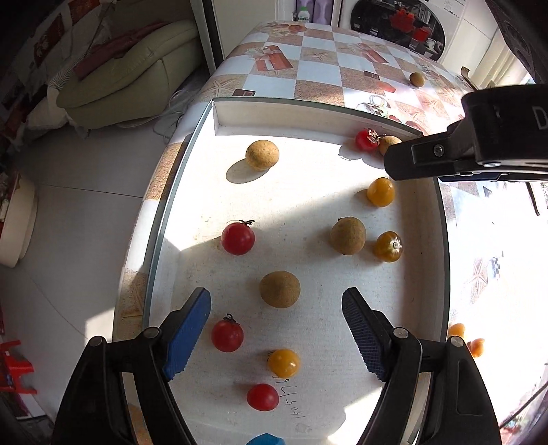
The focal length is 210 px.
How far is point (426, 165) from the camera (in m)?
0.073
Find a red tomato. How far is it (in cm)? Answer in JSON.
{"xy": [227, 333], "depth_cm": 12.2}
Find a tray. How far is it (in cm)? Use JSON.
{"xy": [309, 112], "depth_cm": 17.1}
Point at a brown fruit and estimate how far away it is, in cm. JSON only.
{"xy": [280, 288], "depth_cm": 12.7}
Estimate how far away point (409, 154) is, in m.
0.082
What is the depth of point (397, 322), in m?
0.137
